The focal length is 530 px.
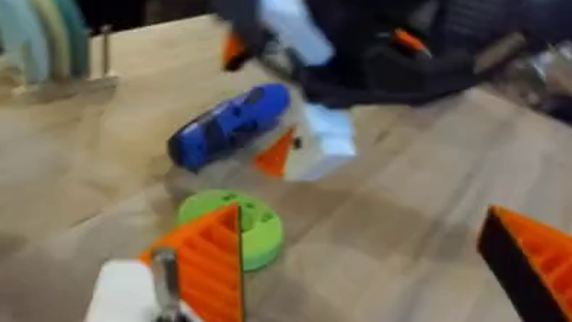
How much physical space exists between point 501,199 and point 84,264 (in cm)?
46.7

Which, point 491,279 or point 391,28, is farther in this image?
point 491,279

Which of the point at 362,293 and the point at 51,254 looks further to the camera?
the point at 362,293

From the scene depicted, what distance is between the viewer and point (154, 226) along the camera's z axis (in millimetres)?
431

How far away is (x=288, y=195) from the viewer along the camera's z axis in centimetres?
52.4

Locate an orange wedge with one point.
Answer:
(212, 276)

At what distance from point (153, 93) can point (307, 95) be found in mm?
314

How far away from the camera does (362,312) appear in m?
0.41

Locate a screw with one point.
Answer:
(166, 289)

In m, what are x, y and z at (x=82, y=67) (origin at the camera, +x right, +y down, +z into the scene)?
(-0.230, -0.106, 0.587)

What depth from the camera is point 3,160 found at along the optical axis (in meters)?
0.46

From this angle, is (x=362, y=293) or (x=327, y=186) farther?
(x=327, y=186)

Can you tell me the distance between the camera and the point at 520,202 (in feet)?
2.08

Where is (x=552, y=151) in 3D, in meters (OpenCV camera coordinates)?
(0.376, -0.012, 0.789)

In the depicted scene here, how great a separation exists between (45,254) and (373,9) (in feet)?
0.94

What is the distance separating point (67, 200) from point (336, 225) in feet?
0.80

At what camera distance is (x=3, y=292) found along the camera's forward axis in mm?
334

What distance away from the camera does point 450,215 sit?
22.41 inches

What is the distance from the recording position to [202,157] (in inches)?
20.42
